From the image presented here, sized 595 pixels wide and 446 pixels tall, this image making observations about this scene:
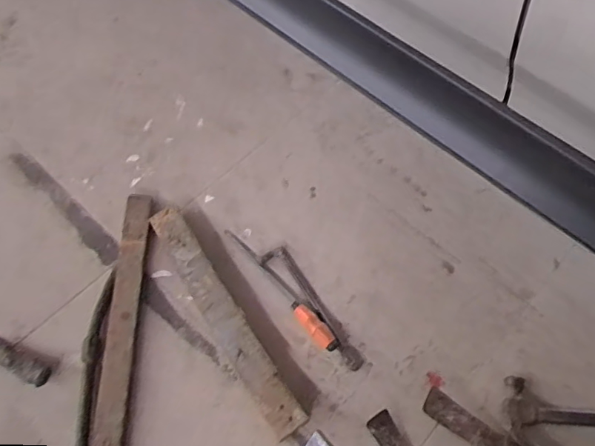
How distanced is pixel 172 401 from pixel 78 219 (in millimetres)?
357

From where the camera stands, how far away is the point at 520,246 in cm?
99.0

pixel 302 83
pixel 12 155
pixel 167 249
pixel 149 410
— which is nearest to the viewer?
pixel 149 410

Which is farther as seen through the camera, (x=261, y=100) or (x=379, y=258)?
(x=261, y=100)

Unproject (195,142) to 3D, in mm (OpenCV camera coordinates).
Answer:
(-205, -163, 1067)

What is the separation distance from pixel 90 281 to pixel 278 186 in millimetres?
377

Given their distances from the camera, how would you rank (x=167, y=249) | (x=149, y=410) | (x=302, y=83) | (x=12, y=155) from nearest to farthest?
1. (x=149, y=410)
2. (x=167, y=249)
3. (x=12, y=155)
4. (x=302, y=83)

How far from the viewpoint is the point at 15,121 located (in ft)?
3.536

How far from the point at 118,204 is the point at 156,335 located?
0.875ft

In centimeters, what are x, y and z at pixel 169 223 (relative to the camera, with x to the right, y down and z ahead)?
(-22.5, 0.1, 92.7)

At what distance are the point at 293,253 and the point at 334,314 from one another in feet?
0.467

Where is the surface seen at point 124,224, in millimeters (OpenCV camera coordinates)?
(-309, 2, 944)

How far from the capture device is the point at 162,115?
108.0 centimetres

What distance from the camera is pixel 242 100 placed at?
1117mm

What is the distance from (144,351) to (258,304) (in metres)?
0.199

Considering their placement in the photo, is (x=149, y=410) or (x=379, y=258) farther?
(x=379, y=258)

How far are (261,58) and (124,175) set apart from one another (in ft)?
1.334

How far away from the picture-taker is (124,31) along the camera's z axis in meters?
1.212

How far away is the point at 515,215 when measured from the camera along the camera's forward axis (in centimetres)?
102.9

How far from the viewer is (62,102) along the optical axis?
111.1cm

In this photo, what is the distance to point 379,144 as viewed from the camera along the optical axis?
1.084 m

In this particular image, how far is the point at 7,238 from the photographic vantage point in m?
0.976
